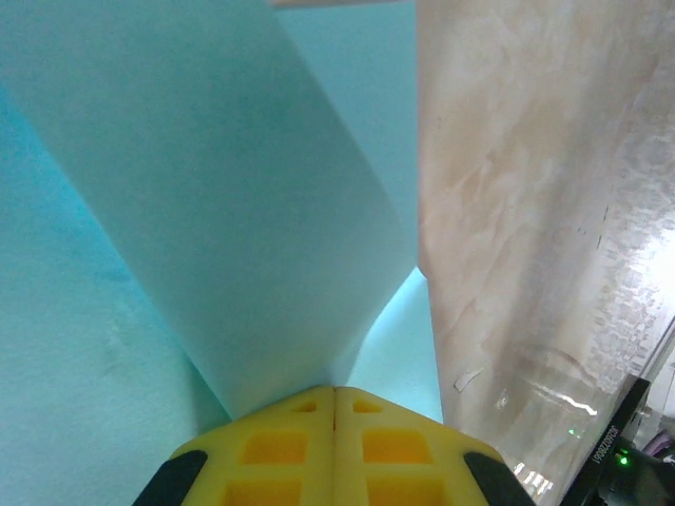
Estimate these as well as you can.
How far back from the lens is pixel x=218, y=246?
6.8 cm

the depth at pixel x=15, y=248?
4.9 cm

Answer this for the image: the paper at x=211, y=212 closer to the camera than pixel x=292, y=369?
yes

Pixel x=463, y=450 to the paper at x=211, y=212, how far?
5.4 cm

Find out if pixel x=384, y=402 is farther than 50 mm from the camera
yes

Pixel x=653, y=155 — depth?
22.2 cm

